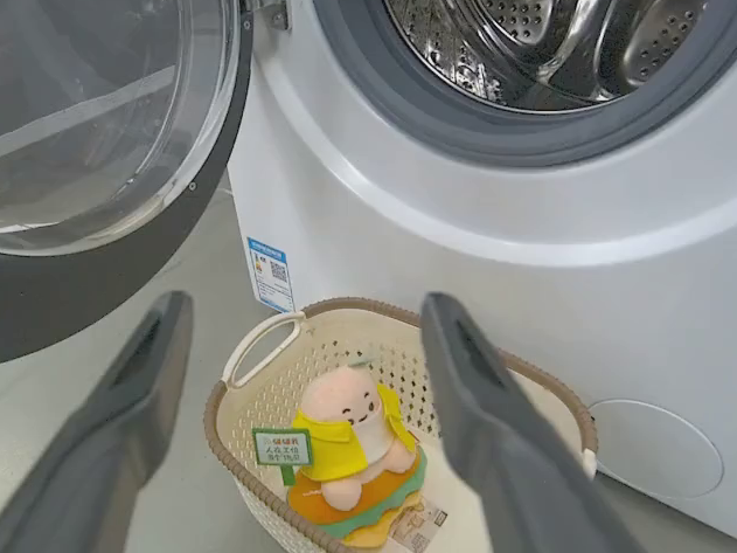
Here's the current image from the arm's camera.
The spot at (x=383, y=288) vs the spot at (x=328, y=453): how much deeper into the scene is the first? -> approximately 0.128 m
Measure the spot at (x=724, y=367) to the spot at (x=221, y=475), straight line. -> approximately 0.481 m
How distant is the spot at (x=303, y=336) from the spot at (x=328, y=453)? -> approximately 0.141 m
